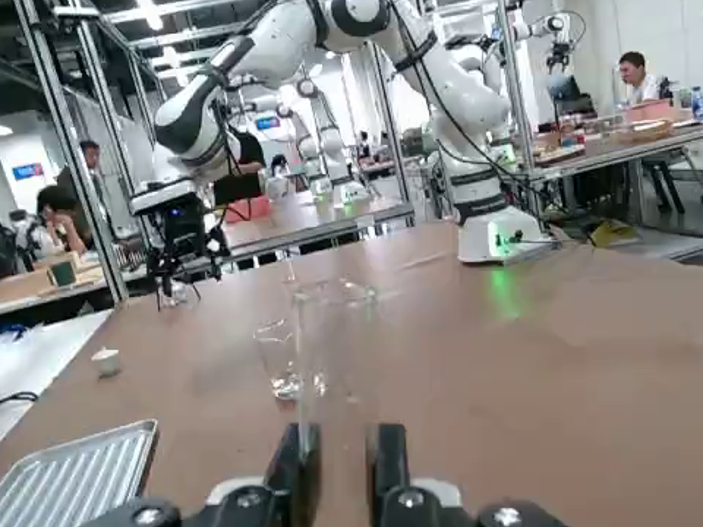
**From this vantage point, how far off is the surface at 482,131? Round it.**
Approximately 121 cm.

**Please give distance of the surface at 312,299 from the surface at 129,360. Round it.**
Approximately 119 cm.

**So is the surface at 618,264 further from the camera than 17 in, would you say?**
Yes.

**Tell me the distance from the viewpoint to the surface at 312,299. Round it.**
Approximately 14 cm.

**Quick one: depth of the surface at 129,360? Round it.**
Approximately 121 cm.

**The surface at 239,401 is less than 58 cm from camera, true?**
No.

